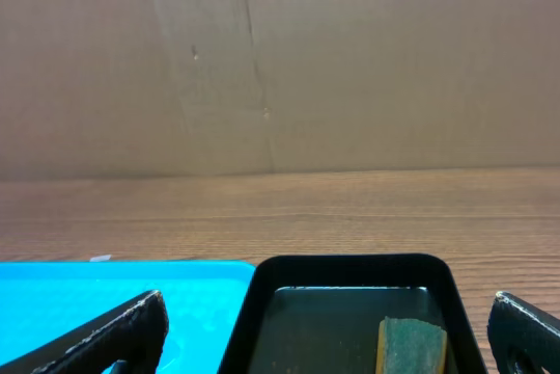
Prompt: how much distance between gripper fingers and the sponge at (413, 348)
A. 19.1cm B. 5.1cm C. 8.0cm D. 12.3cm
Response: A

